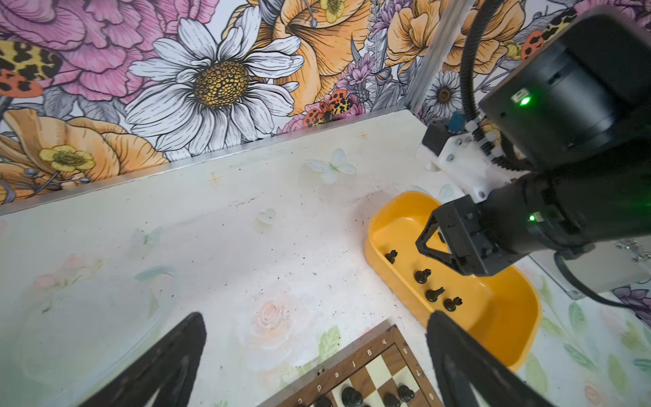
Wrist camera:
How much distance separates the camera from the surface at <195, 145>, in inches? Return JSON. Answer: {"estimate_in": 19.6}
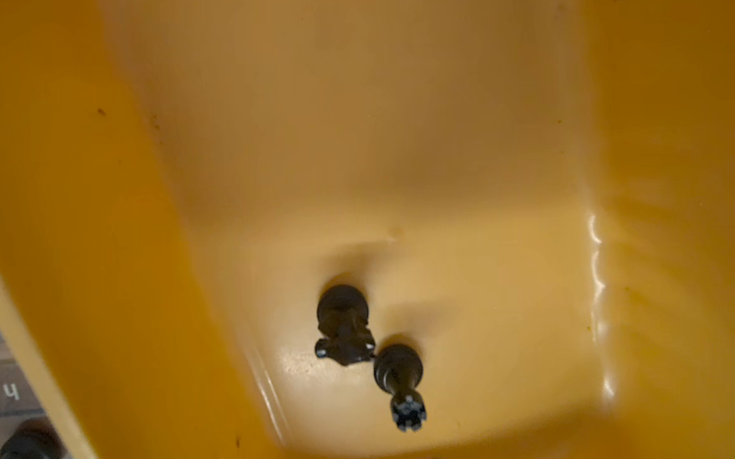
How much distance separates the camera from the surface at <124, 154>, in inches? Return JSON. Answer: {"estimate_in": 4.7}
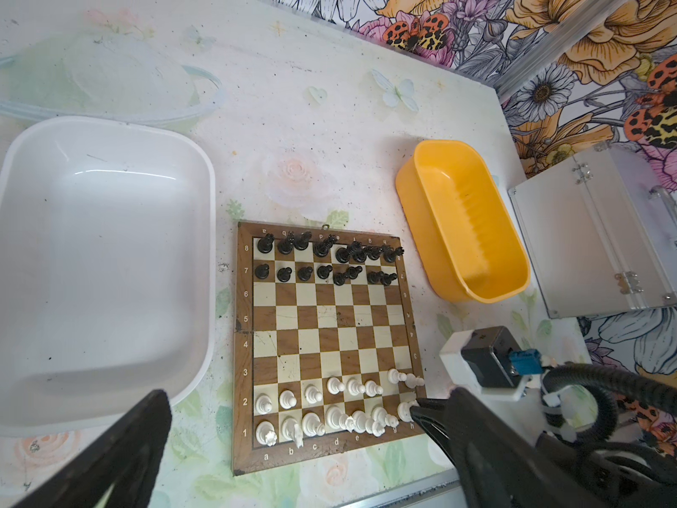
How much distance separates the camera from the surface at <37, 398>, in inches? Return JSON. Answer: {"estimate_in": 8.5}
